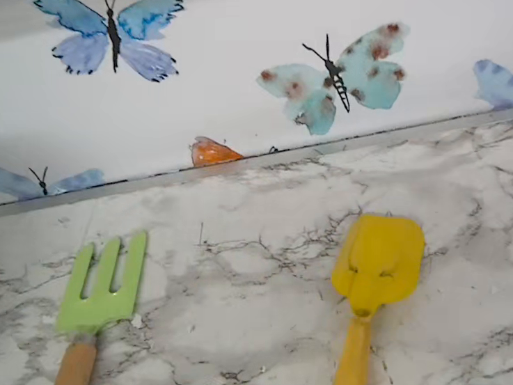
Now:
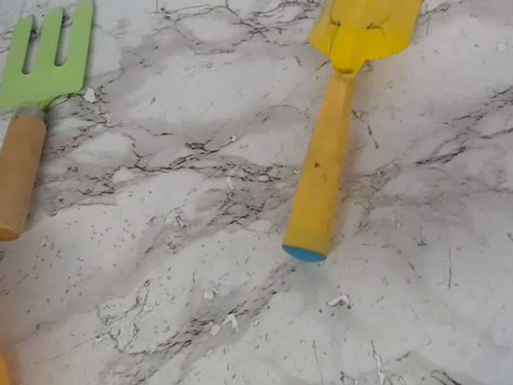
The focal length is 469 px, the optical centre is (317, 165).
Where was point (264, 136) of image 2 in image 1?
[291, 368]
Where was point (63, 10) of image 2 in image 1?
[120, 239]
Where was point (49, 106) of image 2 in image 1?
[100, 331]
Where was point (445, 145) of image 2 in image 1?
[452, 383]
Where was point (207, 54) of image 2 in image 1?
[242, 285]
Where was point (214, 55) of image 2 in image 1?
[248, 286]
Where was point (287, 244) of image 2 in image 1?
out of view
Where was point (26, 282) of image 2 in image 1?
out of view
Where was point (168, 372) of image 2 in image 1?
out of view
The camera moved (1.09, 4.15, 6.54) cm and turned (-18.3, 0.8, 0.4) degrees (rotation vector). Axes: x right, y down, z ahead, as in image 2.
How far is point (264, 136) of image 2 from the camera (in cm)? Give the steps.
Same point in image 1: (291, 368)
Lens distortion: small, but non-square pixels can throw off triangulation
Depth by eye ≈ 30.4 cm
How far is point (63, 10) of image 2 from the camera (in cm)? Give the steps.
Same point in image 1: (120, 239)
Lens distortion: small, but non-square pixels can throw off triangulation
Depth by eye ≈ 38.6 cm
